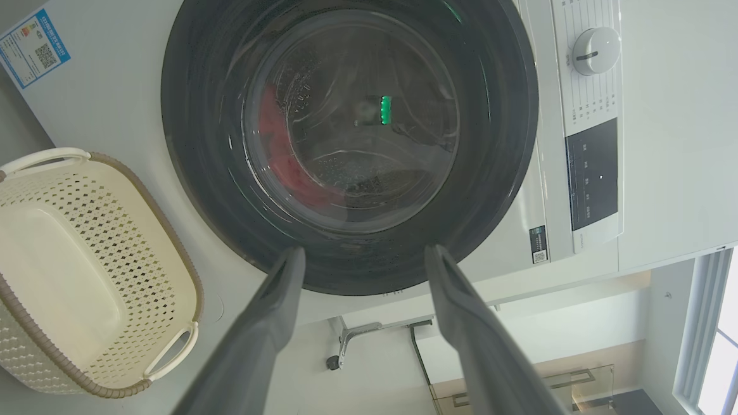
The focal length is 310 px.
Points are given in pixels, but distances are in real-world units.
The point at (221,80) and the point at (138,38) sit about 4.4 in from each other.
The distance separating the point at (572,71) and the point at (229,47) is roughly 17.6 in.
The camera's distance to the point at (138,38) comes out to 15.0 in.
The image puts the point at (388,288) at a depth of 18.7 in.
